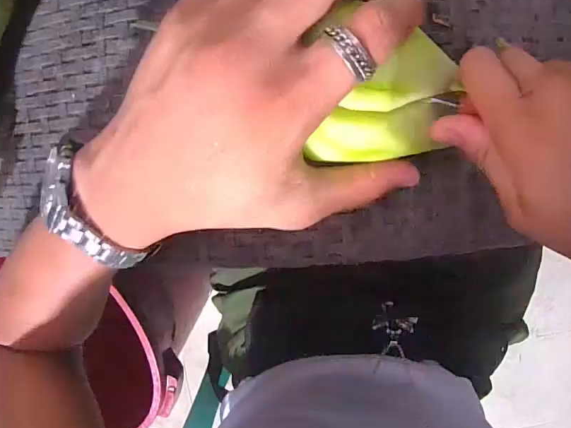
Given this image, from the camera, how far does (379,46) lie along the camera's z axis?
140mm

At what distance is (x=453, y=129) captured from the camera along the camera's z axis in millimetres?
197

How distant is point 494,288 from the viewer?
485 mm

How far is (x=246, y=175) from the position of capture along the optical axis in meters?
0.168

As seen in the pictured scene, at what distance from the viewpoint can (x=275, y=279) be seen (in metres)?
0.494

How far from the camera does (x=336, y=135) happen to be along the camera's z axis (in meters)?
0.175

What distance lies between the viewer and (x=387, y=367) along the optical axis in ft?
1.287

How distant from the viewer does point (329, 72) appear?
142 millimetres

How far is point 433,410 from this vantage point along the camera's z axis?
1.055 feet
